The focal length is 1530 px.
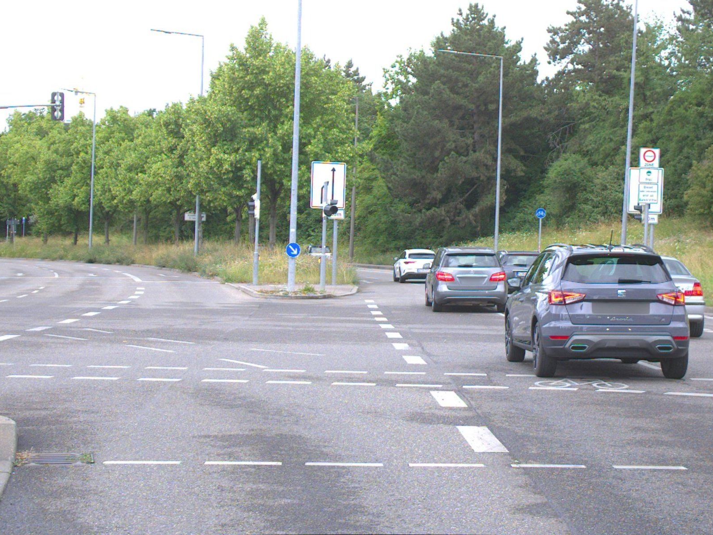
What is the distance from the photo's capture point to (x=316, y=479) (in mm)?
9688

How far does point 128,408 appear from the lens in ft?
44.4

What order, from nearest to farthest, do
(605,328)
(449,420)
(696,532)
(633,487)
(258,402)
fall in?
(696,532)
(633,487)
(449,420)
(258,402)
(605,328)

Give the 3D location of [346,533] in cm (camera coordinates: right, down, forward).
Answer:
(-5, 137, 792)

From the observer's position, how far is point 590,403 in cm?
1464

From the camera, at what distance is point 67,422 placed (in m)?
12.2

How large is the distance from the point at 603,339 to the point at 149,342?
9.00 meters

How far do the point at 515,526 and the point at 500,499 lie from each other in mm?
870

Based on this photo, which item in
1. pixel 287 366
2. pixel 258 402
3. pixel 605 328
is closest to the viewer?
pixel 258 402

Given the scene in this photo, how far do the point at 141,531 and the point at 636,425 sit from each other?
597cm

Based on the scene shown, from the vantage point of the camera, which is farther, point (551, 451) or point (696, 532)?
point (551, 451)

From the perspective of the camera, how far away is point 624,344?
16.3 metres

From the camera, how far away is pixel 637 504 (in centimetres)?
890

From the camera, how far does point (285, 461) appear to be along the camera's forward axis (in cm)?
1041

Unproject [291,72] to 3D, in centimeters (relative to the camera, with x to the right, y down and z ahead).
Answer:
(-264, -787, 6197)

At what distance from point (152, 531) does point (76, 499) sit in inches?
38.7

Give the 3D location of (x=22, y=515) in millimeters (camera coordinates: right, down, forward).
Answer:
(-1852, 1360, 8458)

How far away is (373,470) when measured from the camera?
33.3ft

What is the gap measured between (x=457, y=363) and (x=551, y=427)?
727 cm

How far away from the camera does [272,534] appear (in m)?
7.89

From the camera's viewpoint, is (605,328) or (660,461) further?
(605,328)

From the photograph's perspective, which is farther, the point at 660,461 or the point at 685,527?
the point at 660,461

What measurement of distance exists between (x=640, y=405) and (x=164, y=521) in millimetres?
7263
